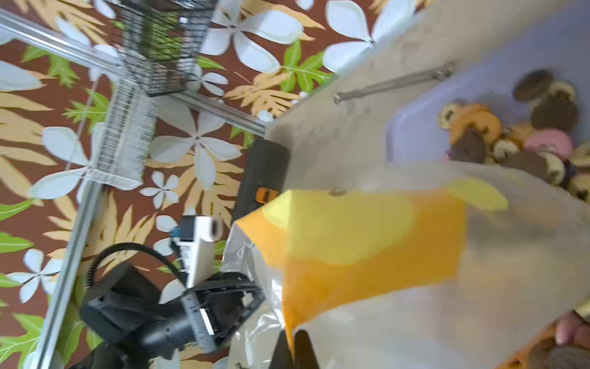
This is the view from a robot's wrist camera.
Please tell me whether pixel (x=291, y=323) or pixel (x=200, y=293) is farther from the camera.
pixel (x=200, y=293)
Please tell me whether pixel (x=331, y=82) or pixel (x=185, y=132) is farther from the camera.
pixel (x=185, y=132)
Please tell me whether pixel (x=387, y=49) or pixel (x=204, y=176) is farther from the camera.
pixel (x=204, y=176)
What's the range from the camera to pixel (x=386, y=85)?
43.4 centimeters
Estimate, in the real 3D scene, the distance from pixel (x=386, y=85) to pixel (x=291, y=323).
42.5 centimeters
